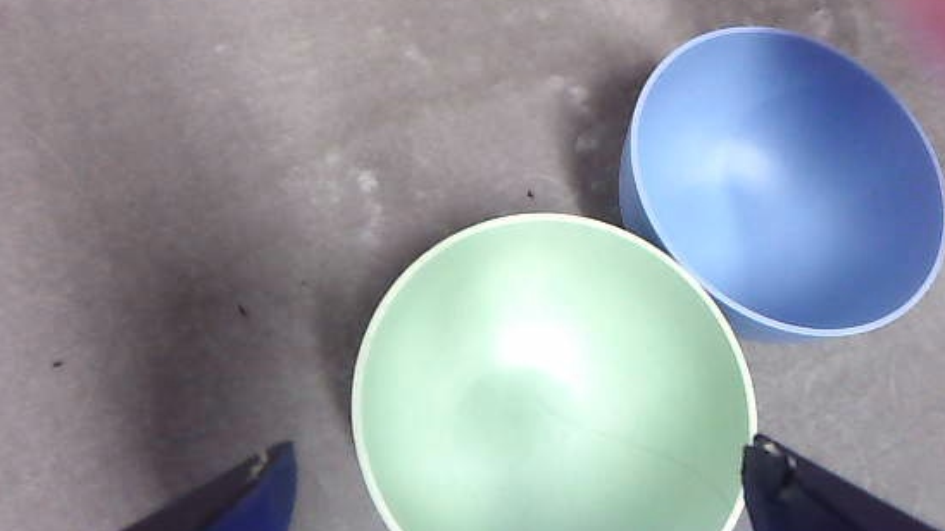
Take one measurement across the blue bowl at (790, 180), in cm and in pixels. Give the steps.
Physical span ≈ 14.8 cm
Opposite edges: (659, 64), (914, 304)
Span in pixels = √((914 − 659)² + (304 − 64)²) = 350 px
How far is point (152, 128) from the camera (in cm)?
36.7
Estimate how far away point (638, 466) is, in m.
0.33
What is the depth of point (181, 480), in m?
0.32
